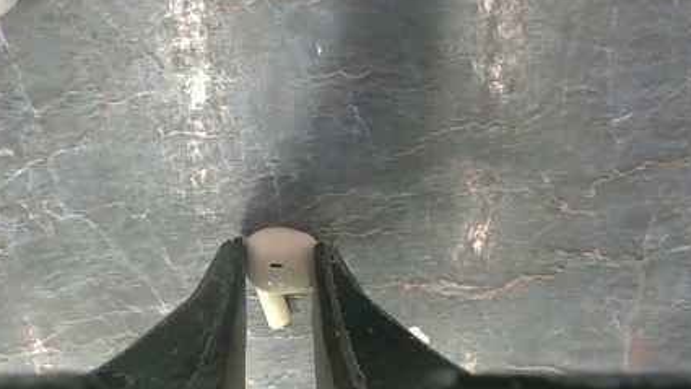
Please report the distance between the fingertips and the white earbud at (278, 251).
3 millimeters
